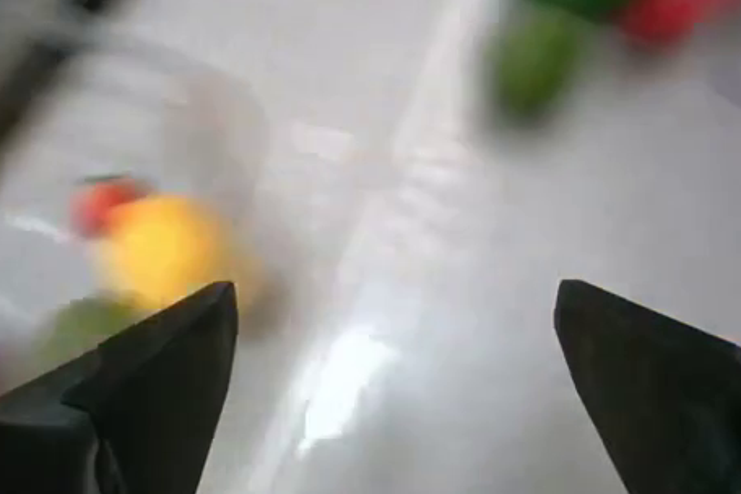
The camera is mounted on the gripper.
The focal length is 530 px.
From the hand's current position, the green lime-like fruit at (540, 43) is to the right.
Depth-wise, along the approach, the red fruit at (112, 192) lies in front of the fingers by 155 mm.
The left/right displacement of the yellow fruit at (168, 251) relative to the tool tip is 85 mm left.
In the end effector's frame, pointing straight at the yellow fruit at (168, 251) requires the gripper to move down.
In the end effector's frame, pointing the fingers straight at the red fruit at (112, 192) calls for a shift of 129 mm left and 23 mm down.
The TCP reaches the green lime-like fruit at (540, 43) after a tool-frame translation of 75 mm right, 48 mm up and 150 mm forward.
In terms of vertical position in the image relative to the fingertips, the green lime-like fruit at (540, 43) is further up.
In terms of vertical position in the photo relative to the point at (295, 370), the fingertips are further up.
